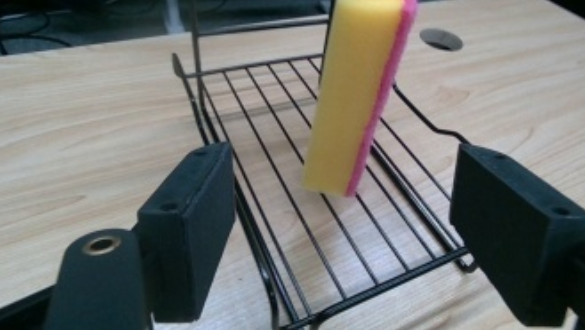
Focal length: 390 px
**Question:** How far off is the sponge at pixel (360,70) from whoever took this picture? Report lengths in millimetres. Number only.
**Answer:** 154

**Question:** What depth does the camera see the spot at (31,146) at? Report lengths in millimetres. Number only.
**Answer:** 264

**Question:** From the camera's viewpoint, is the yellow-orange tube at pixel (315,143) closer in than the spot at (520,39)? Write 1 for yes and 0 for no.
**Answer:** Not in this picture.

